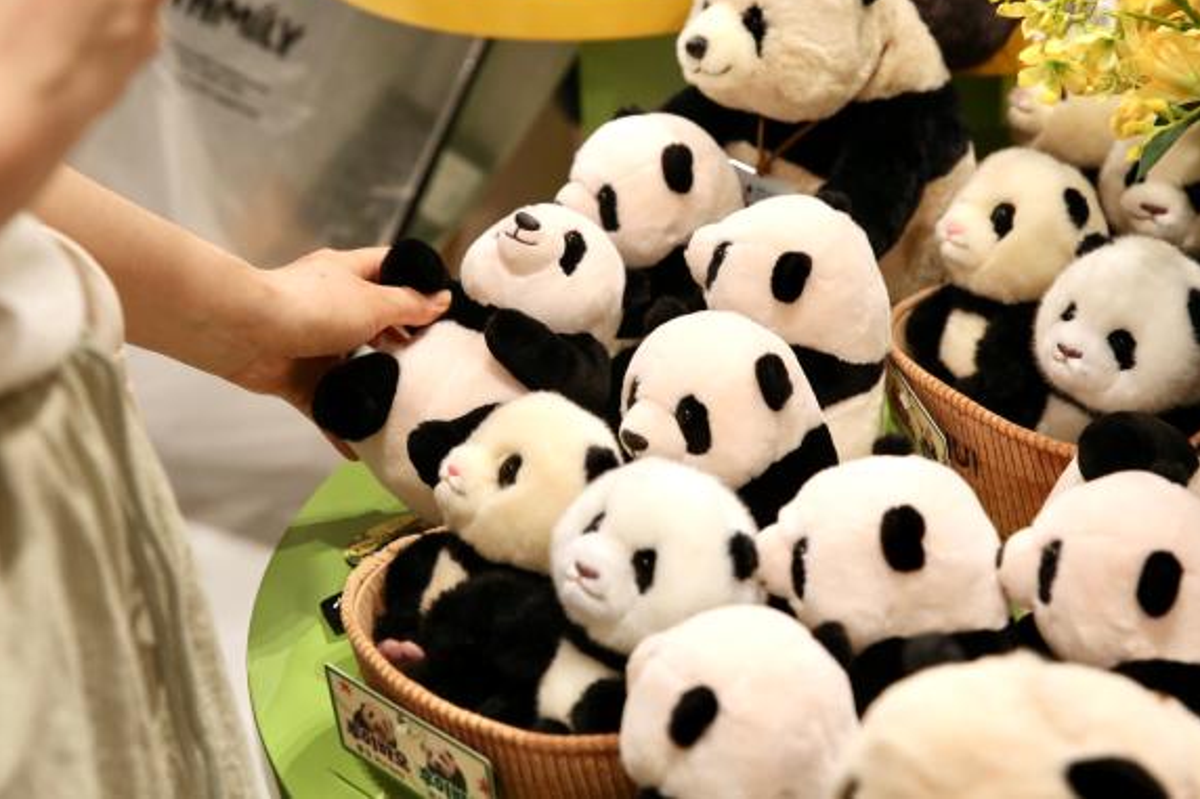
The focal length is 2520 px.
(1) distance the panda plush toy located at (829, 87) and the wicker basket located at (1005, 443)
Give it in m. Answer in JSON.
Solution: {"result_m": 0.33}
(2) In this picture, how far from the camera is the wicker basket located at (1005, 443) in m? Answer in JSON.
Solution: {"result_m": 1.72}
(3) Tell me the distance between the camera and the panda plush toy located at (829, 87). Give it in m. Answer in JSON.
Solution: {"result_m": 1.89}
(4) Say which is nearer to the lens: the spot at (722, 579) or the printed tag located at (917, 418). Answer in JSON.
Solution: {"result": "spot at (722, 579)"}
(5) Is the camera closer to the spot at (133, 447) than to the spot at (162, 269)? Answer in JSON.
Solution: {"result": true}
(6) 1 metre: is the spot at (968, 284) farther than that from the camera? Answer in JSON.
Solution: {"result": true}
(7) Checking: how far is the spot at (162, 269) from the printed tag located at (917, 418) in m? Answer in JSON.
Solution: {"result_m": 0.55}
